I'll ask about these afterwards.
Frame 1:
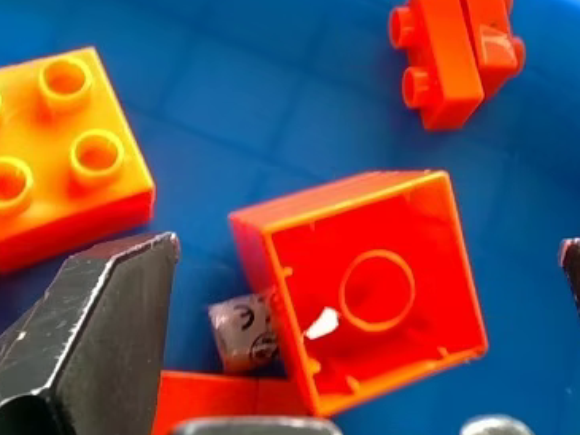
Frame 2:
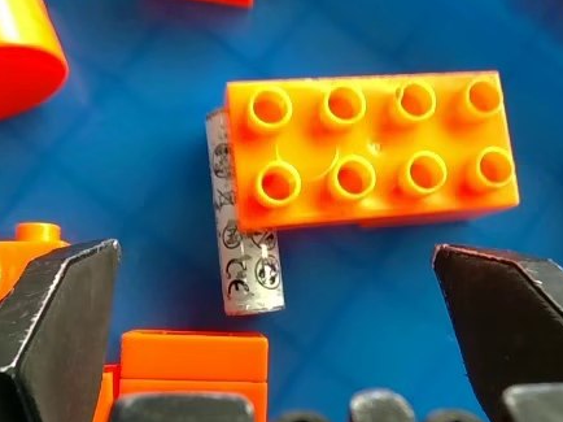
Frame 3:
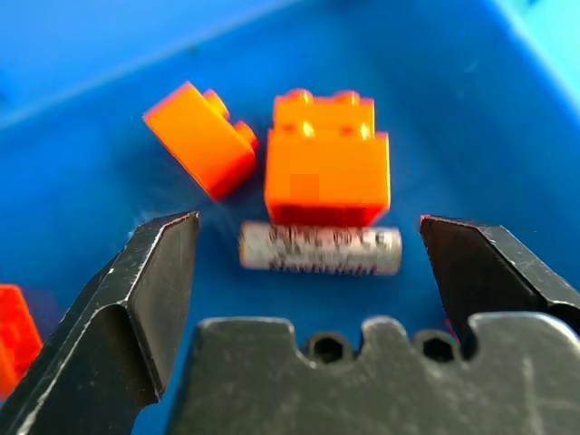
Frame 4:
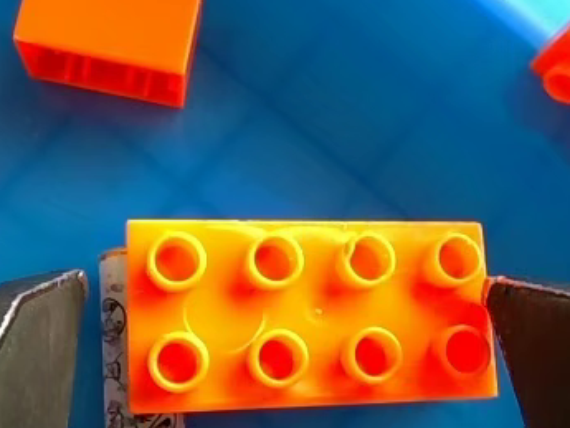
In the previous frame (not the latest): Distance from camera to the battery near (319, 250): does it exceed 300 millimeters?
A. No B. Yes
A.
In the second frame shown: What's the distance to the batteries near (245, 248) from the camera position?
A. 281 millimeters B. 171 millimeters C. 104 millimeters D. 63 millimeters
C.
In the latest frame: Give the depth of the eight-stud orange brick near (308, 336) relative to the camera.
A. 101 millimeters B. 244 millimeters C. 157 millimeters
A.
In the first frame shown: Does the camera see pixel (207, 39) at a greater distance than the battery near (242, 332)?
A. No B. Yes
B.
